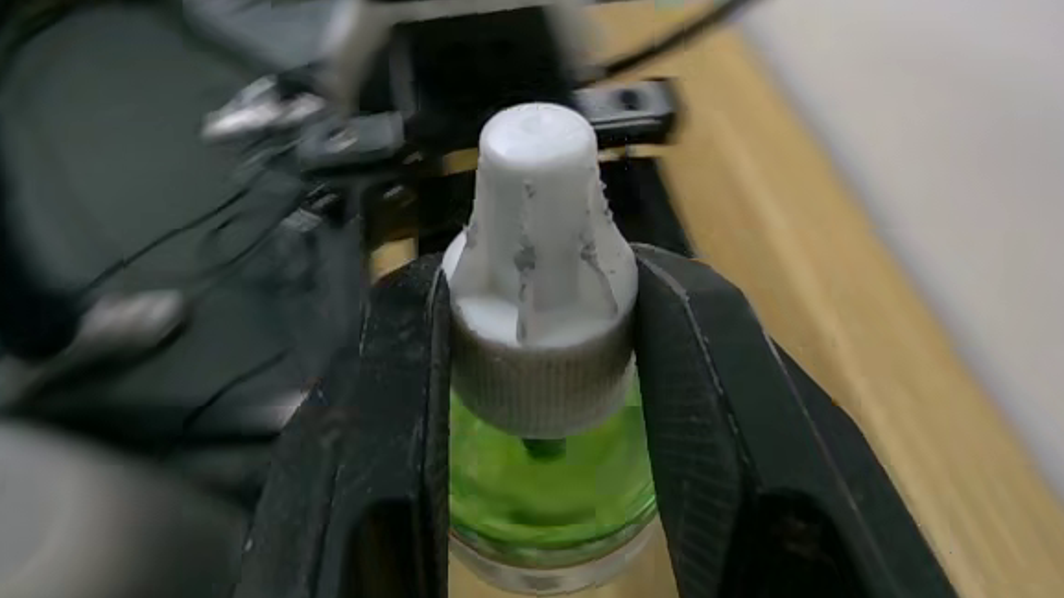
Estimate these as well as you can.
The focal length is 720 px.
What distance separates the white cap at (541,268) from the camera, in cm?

8.3 cm

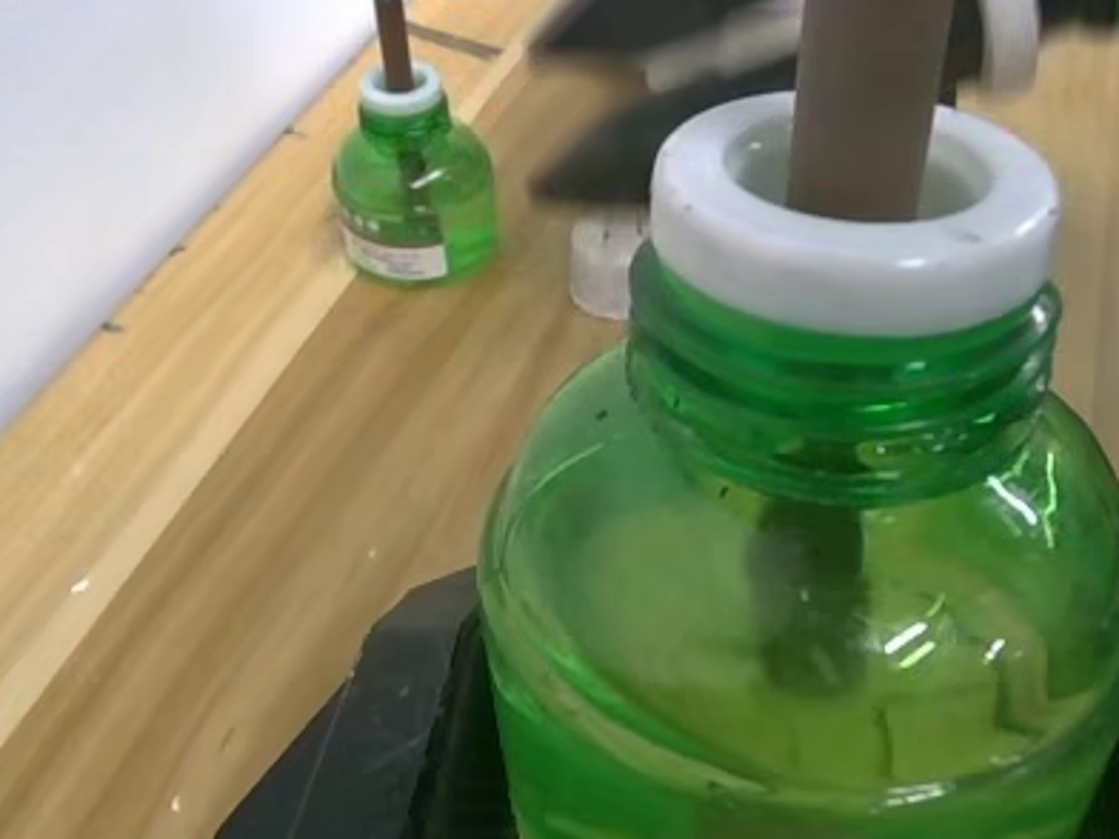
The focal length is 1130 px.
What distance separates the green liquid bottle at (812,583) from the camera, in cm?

6.3 cm

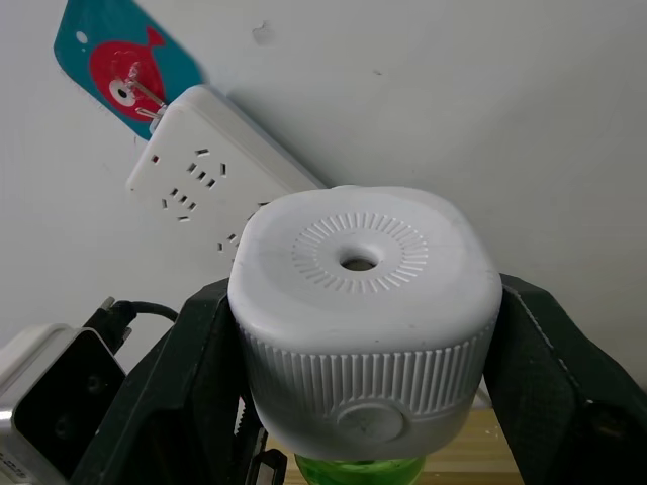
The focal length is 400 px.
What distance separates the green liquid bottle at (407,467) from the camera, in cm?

9.1 cm

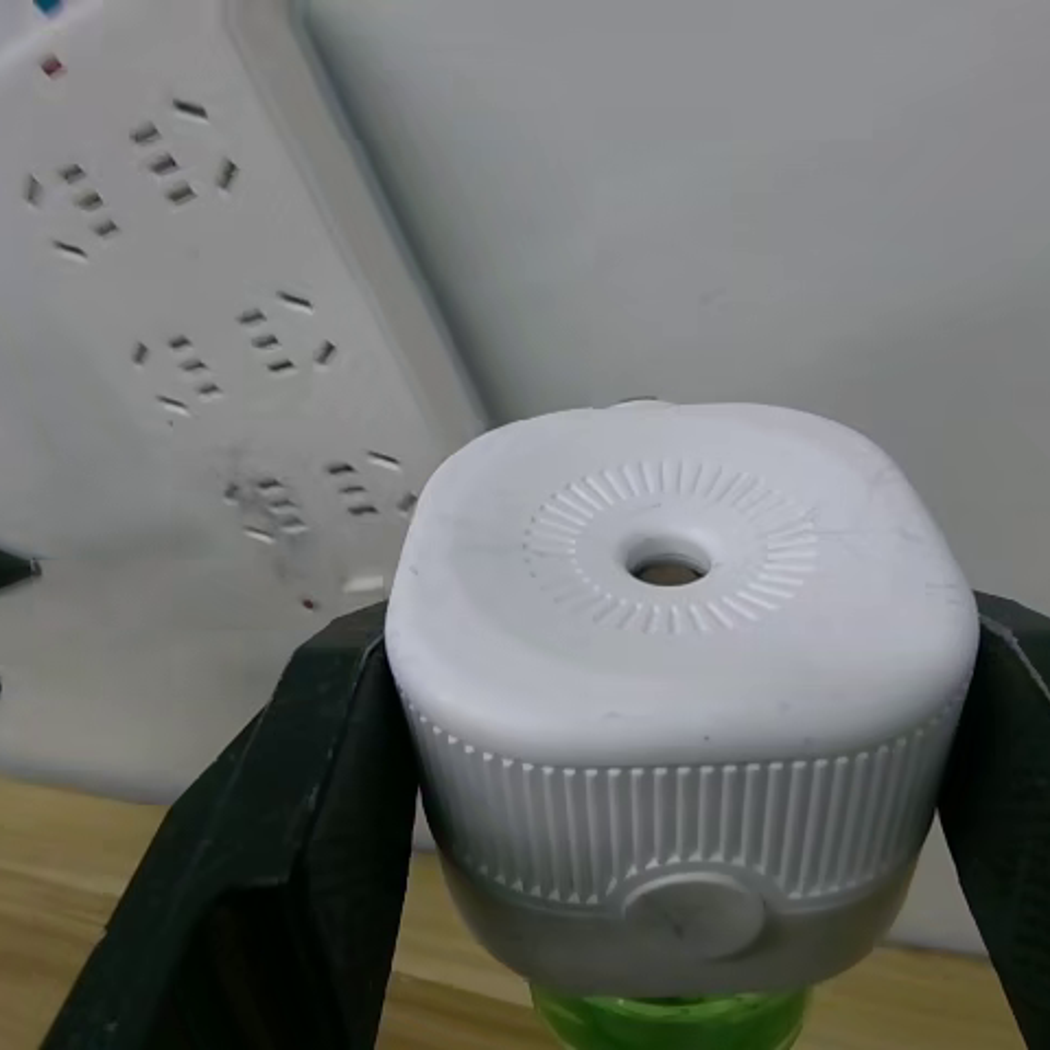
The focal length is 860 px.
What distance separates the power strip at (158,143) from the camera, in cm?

17.7 cm

